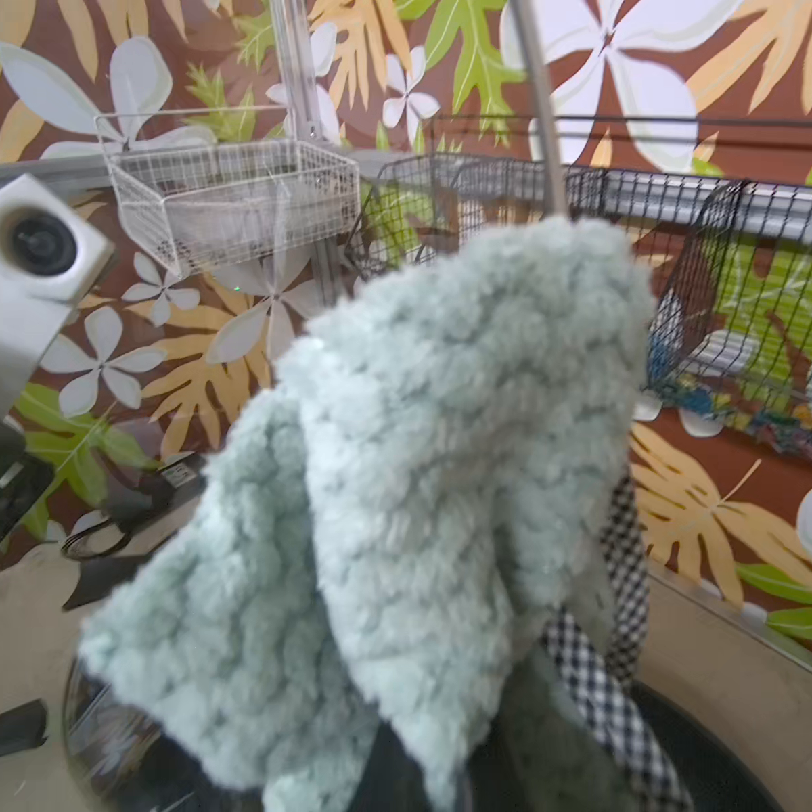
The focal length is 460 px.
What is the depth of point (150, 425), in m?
0.703
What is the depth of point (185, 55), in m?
0.578
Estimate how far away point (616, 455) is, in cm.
7.4
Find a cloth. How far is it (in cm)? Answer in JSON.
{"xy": [379, 556], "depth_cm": 6.4}
